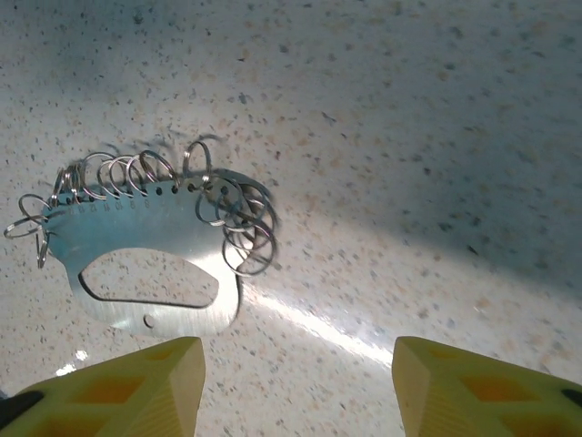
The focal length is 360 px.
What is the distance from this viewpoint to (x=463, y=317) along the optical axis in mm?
128

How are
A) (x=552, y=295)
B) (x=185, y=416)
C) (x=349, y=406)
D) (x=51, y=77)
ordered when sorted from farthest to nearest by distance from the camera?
1. (x=51, y=77)
2. (x=349, y=406)
3. (x=552, y=295)
4. (x=185, y=416)

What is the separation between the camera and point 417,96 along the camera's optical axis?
12.4 centimetres

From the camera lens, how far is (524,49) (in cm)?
11.0

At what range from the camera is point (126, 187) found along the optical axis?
18.5 cm

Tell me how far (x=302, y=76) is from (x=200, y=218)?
7.7 centimetres

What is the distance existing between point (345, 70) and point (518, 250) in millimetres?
88

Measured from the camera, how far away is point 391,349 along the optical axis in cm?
14.1

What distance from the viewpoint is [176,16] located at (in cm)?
16.1

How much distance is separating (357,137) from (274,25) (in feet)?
0.188

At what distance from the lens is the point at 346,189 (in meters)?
0.140

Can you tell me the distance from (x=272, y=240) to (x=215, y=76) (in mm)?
77

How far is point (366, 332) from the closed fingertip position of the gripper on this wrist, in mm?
60

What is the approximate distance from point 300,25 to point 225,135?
0.179ft

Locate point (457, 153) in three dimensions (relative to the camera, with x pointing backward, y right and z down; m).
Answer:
(-0.122, 0.057, -0.024)

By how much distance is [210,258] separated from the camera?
0.170 meters

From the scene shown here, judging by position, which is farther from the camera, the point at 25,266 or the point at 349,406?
the point at 25,266

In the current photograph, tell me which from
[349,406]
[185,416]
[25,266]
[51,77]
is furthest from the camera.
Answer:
[25,266]

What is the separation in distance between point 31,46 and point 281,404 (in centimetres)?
24.1

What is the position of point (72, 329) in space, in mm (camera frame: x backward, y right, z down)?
(-227, -142, 69)

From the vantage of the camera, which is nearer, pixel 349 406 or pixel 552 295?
pixel 552 295

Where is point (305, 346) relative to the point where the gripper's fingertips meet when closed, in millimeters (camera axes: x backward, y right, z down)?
(-65, 4, 20)

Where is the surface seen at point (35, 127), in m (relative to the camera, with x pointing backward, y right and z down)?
(-0.214, -0.156, -0.058)

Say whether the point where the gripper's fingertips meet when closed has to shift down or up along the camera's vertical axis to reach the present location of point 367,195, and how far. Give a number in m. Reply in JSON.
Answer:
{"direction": "up", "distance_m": 0.045}

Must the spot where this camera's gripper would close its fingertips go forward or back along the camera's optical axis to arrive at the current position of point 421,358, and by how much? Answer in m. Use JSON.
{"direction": "back", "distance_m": 0.017}

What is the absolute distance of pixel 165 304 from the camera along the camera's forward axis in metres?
0.190
